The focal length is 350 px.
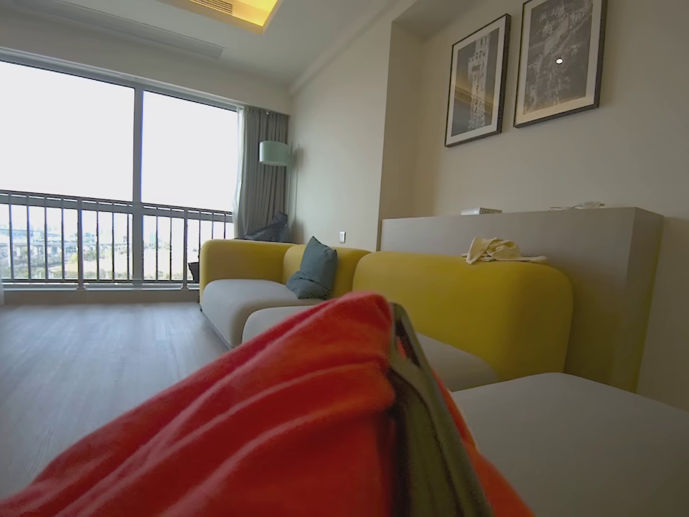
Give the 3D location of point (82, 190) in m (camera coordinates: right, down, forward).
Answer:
(-2.182, -0.568, 3.107)

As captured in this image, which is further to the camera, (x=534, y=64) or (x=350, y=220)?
(x=350, y=220)

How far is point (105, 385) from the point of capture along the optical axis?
5.205ft

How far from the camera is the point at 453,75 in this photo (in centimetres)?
211.5

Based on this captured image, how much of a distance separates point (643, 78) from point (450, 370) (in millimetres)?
1327

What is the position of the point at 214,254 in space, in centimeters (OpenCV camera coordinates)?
(-96.8, -2.9, 276.7)

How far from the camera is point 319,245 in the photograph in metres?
2.093

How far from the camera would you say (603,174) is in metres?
1.334

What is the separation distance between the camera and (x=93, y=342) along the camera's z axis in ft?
7.035

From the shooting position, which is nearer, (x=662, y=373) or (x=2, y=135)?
(x=662, y=373)

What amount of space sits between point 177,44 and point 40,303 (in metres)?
2.372

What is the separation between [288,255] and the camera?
276.5 cm

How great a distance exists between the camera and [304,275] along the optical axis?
2.108 metres

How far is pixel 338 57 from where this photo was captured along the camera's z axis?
2.868 meters

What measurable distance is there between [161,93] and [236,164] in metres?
0.864

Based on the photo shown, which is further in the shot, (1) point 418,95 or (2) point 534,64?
(1) point 418,95

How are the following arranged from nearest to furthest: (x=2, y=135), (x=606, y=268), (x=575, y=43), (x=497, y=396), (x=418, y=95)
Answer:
(x=497, y=396), (x=606, y=268), (x=575, y=43), (x=418, y=95), (x=2, y=135)

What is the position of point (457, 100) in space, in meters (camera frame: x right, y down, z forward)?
(0.682, -0.947, 2.068)

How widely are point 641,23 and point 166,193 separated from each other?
11.600 feet

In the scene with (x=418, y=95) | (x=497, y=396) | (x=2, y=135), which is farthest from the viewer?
(x=2, y=135)

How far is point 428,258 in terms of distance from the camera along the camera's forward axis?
1.444 meters

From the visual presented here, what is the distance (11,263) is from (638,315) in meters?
4.039

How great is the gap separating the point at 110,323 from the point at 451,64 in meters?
2.834
